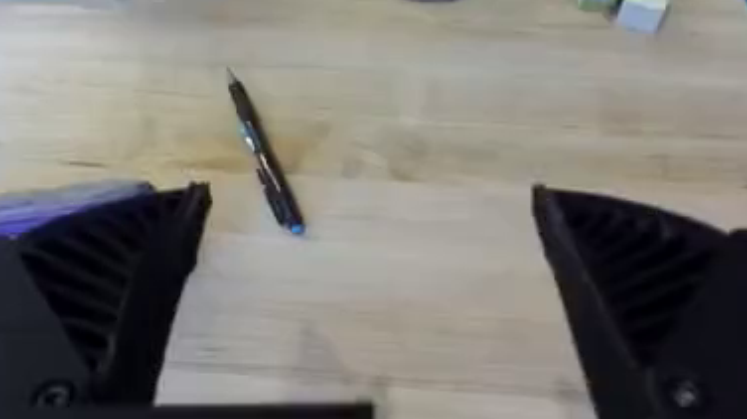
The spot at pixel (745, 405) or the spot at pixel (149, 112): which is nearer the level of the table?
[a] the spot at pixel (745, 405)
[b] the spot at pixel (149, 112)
[b]
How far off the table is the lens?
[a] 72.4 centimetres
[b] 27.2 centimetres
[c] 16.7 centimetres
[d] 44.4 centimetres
[d]
